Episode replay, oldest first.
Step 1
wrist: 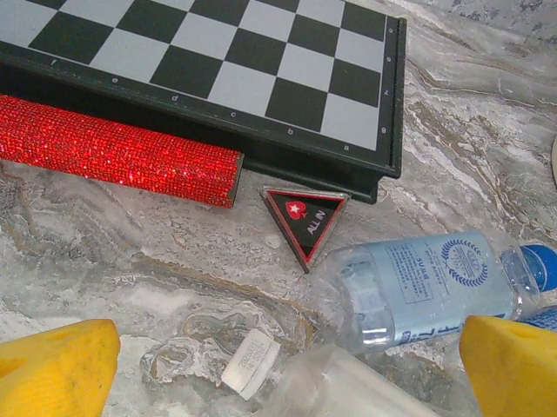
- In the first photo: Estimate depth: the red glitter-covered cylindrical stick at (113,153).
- 20.2 cm.
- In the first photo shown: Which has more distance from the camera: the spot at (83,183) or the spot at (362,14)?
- The spot at (362,14).
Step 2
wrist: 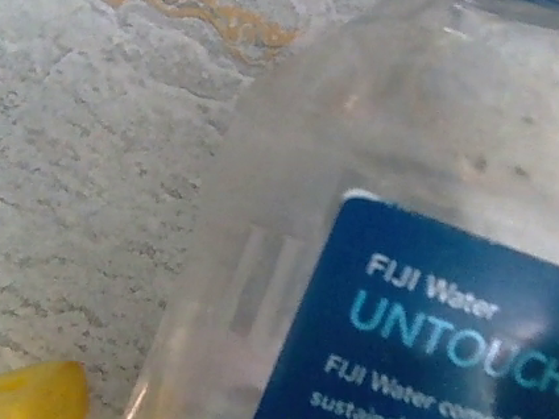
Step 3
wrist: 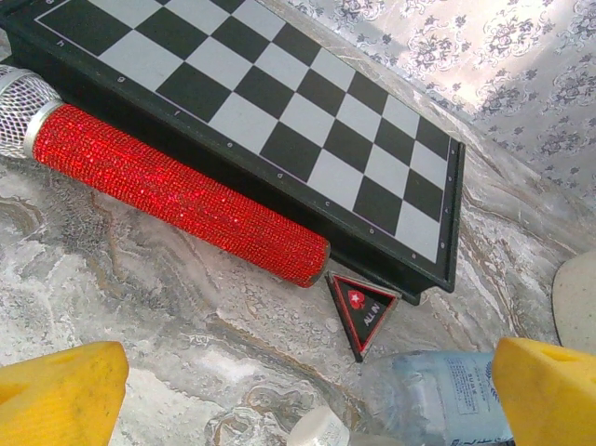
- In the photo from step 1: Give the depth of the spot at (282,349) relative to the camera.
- 20.6 cm.
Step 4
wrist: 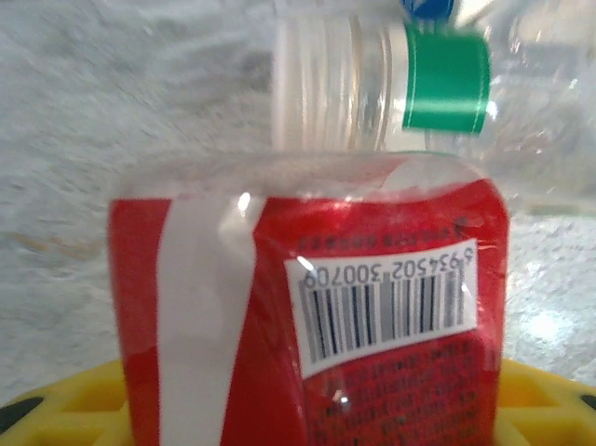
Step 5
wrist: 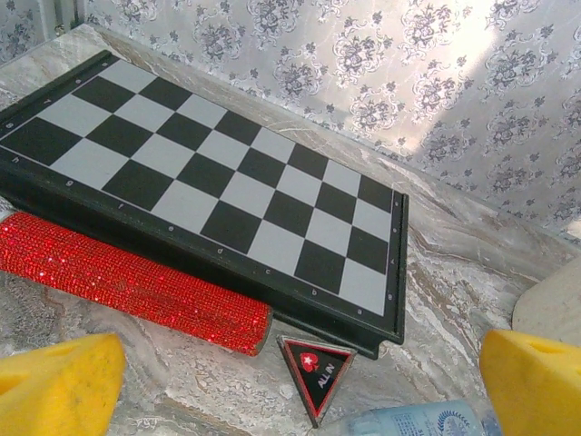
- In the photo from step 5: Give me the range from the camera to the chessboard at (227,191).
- 30.6 cm.
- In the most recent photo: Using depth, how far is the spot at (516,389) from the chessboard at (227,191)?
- 25.9 cm.
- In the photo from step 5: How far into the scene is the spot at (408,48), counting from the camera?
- 43.1 cm.
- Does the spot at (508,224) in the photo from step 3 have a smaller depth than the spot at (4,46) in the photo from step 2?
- No.
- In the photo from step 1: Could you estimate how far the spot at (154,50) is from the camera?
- 23.7 cm.
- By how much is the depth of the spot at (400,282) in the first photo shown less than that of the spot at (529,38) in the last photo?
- 22.2 cm.
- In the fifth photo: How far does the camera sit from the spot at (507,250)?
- 47.6 cm.
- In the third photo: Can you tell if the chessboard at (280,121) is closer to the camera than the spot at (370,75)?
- Yes.
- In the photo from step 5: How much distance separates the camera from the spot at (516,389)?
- 7.8 cm.
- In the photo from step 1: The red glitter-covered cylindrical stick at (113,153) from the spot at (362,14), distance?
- 24.5 cm.
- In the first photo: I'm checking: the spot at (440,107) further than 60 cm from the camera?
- No.
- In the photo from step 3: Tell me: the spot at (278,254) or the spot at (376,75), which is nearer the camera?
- The spot at (278,254).
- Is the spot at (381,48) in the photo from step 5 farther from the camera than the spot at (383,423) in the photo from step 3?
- Yes.
